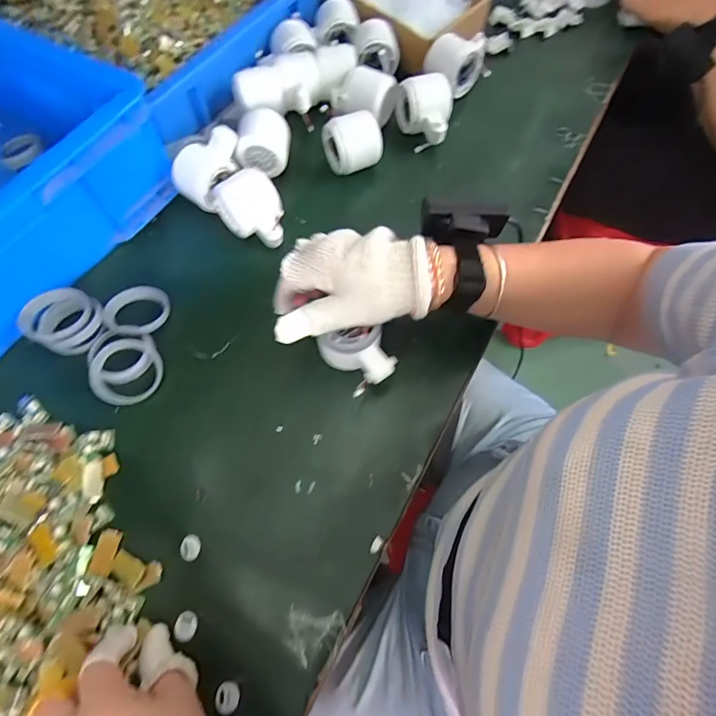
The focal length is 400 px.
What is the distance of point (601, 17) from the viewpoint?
67.7 centimetres

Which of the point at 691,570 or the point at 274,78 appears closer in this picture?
the point at 691,570

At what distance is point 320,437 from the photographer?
0.366 metres

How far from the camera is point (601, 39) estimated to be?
650 mm

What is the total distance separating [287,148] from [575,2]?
598 mm

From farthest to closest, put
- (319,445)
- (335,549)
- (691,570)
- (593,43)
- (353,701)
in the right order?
(593,43)
(353,701)
(319,445)
(335,549)
(691,570)

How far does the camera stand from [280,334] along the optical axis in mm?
333

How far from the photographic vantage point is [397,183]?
1.676 feet

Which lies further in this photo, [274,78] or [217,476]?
[274,78]

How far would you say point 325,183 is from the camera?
499 millimetres

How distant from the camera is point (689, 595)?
175mm

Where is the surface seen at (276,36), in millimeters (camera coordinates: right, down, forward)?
(-110, -436, 553)

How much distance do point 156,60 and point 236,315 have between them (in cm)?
37.7

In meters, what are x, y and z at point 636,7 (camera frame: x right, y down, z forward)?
(0.422, -0.532, 0.623)

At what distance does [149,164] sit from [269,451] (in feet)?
1.119

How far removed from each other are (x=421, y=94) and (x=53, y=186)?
409mm

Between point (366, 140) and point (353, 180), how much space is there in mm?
49

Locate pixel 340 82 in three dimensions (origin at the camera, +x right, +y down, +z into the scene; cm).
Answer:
(-2.3, -35.8, 53.0)

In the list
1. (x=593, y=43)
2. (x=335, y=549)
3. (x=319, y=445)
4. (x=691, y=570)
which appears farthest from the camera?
(x=593, y=43)

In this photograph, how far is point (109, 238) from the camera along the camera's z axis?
43.4 cm

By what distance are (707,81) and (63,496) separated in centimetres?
94.6

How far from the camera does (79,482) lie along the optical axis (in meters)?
0.343

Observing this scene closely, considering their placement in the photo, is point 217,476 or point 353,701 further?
point 353,701
